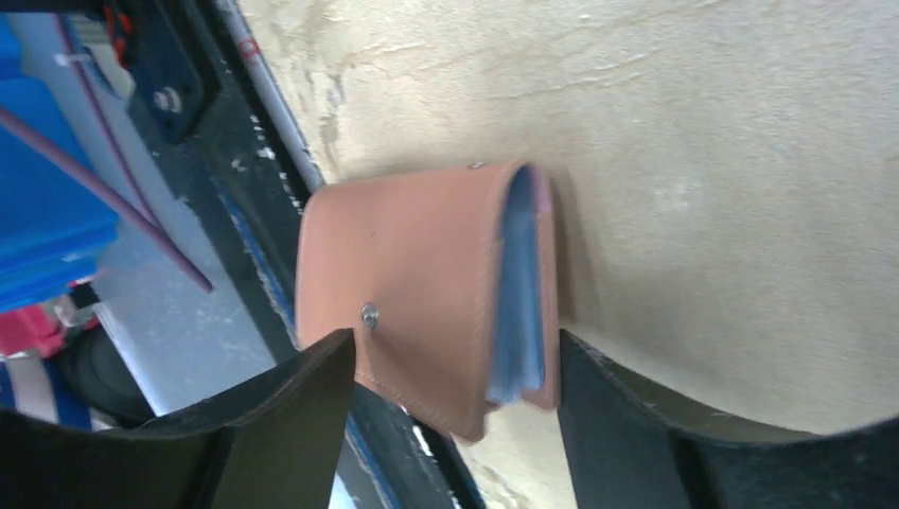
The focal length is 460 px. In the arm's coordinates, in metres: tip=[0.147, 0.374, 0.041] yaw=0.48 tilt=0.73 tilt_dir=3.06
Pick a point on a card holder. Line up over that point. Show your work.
Card holder: at (425, 270)
Spot straight below the gripper: (452, 342)
Error right in the image ≈ -0.008 m
Error up in the image ≈ 0.024 m
Image right, in the arm's axes = (cos(yaw), sin(yaw)) = (cos(0.48), sin(0.48)) = (0.887, 0.462)
Image up, in the arm's axes = (-sin(yaw), cos(yaw)) = (-0.462, 0.887)
Move = error right × image right + error up × image up = -0.008 × (0.887, 0.462) + 0.024 × (-0.462, 0.887) = (-0.018, 0.018) m
Goal = tip + move = (0.147, 0.374) + (-0.018, 0.018) = (0.129, 0.392) m
Distance to move = √((-0.018)² + 0.018²) = 0.025 m
Lined up to begin with (within 0.02 m)? 0.025 ≥ 0.02, so no
